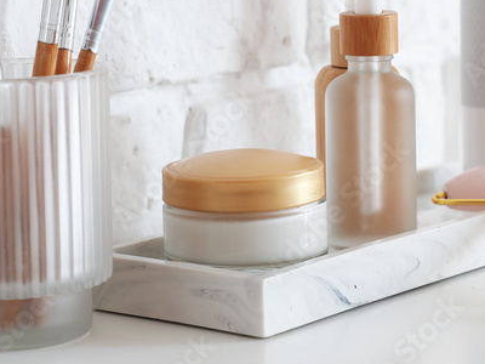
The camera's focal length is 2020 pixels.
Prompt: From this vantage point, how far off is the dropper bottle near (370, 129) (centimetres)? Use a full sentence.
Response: In camera coordinates, the dropper bottle near (370, 129) has a depth of 85.3 cm.

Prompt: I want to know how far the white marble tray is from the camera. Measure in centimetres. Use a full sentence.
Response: The scene depth at the white marble tray is 79.6 cm.

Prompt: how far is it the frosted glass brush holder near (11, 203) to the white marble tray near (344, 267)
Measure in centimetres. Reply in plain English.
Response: Straight-line distance, the frosted glass brush holder near (11, 203) to the white marble tray near (344, 267): 14.0 cm.

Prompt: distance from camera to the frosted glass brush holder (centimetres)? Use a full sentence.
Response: The depth of the frosted glass brush holder is 73.9 cm.

